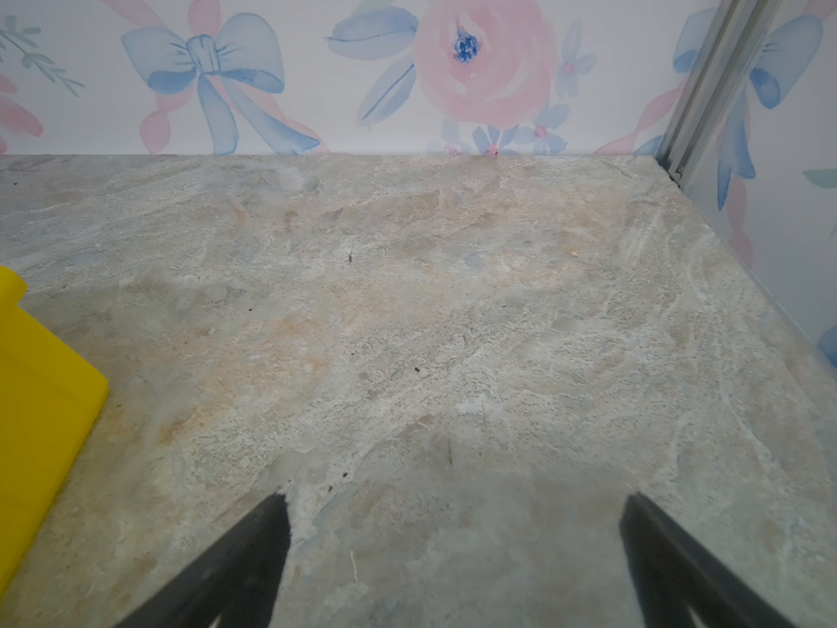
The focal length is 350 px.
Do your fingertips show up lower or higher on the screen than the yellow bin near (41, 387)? Lower
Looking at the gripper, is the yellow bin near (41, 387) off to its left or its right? Left
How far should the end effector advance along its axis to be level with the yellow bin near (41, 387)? 2.6 in
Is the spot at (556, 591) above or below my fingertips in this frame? Below
